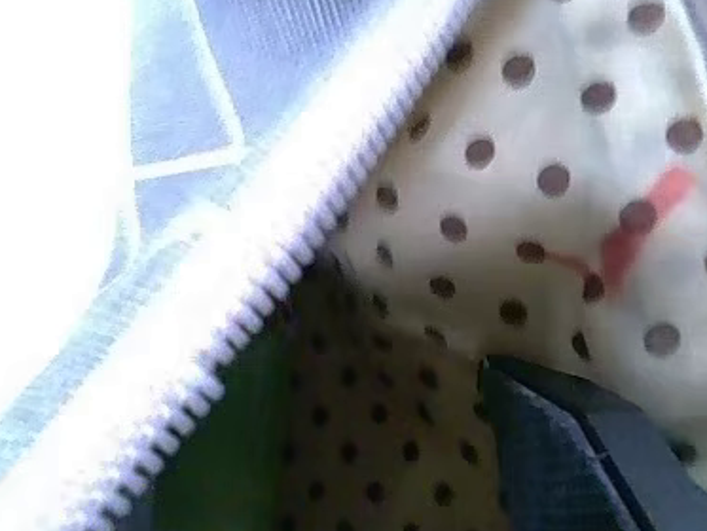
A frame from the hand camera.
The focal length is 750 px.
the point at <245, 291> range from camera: 6.0 cm
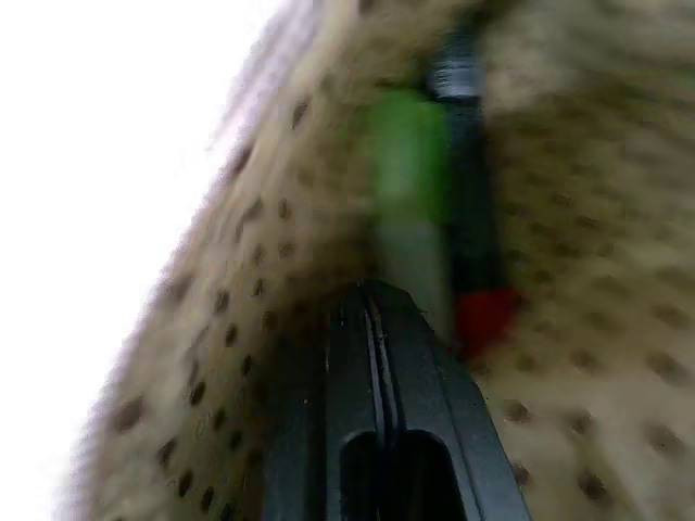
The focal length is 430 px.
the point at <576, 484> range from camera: 7.4 cm
